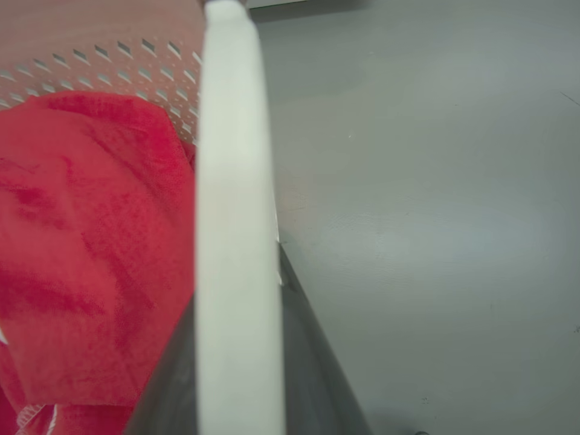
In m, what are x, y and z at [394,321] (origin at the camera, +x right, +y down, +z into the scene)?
(0.117, 0.117, 0.340)

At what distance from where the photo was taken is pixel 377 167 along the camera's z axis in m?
0.380

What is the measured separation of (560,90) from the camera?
0.360 metres

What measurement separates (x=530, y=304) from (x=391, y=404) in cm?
17.7

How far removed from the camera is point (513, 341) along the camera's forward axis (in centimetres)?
31.5

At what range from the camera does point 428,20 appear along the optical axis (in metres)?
0.401

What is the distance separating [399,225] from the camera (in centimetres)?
36.2

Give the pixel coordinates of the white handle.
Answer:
(235, 180)

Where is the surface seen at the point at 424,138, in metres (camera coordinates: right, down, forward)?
(0.159, -0.094, 0.380)

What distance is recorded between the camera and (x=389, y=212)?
36.7cm

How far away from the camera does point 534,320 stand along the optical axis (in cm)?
31.4

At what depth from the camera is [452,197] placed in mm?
359

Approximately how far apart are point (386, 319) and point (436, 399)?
0.094 m

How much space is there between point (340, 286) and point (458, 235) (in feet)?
0.460

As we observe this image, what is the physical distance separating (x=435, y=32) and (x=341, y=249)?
0.955ft

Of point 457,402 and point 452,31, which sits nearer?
point 457,402

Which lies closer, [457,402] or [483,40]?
[457,402]
